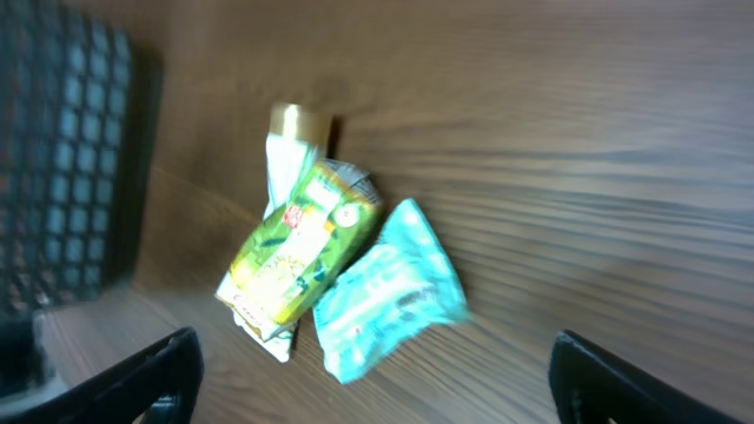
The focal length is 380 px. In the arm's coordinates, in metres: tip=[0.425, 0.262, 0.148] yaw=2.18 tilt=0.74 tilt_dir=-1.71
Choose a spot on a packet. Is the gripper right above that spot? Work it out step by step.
Packet: at (396, 295)
Where the gripper would land: (521, 281)
Offset right in the image ≈ -0.068 m
Offset up in the image ≈ -0.011 m
Image right, in the arm's axes = (cos(yaw), sin(yaw)) = (cos(2.18), sin(2.18)) = (-0.572, 0.820)
Image up, in the arm's axes = (-sin(yaw), cos(yaw)) = (-0.820, -0.572)
Move = offset right × image right + offset up × image up = -0.068 × (-0.572, 0.820) + (-0.011) × (-0.820, -0.572) = (0.048, -0.049) m
Target = tip + move = (0.425, 0.262) + (0.048, -0.049) = (0.473, 0.213) m
Distance to move = √(0.048² + (-0.049)²) = 0.069 m
Lined up (within 0.02 m)? 0.069 ≥ 0.02, so no
